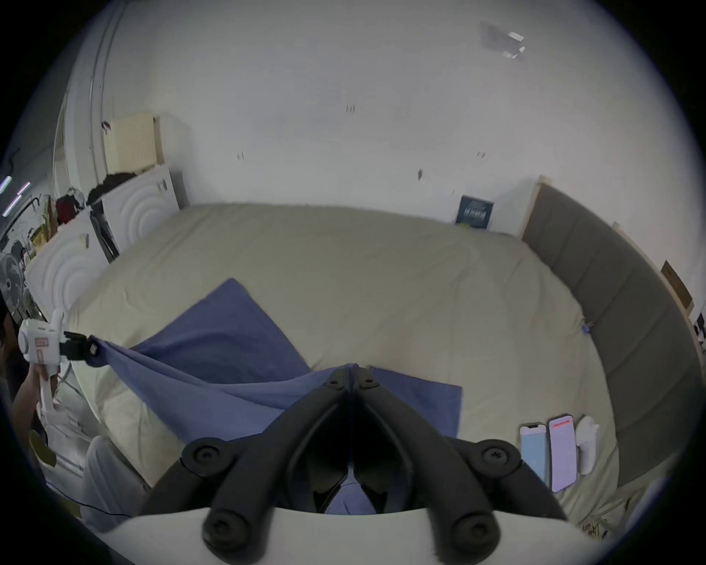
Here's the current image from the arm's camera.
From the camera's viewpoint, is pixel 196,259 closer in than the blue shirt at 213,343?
No

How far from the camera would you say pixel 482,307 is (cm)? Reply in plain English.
The range from the camera to pixel 482,307 is 45 centimetres.

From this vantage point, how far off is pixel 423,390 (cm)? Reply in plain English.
From the lens, pixel 423,390 is about 31 centimetres away.

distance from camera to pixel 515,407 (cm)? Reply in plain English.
The camera sees pixel 515,407 at a depth of 26 centimetres.

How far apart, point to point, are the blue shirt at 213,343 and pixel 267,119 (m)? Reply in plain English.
The 3D distance between the blue shirt at 213,343 and pixel 267,119 comes to 1.07 metres.

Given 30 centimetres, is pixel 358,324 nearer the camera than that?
No

